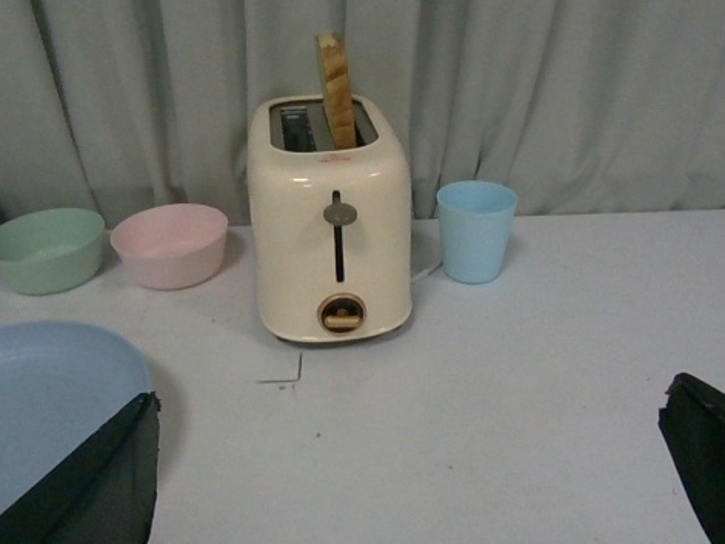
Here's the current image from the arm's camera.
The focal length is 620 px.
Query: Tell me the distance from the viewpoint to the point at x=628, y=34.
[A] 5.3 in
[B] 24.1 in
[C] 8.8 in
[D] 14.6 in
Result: B
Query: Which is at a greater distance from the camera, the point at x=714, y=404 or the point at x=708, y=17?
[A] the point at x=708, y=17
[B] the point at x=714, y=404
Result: A
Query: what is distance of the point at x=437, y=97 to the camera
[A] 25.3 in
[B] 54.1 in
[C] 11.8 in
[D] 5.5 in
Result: A
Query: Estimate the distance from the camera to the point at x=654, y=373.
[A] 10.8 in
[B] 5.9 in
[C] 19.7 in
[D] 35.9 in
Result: C
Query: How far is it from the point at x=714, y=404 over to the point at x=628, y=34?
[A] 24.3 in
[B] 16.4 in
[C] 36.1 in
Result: A
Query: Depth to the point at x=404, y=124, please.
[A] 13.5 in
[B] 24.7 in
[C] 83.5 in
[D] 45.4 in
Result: B
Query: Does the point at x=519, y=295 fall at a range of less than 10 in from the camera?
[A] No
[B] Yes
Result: A
